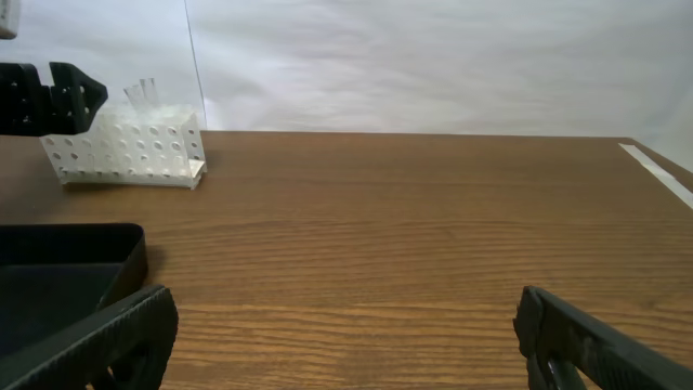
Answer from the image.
Query: I need to know whether the black tray located at (73, 265) is less than 0.16 meters from the hand's fingertips.
Result: no
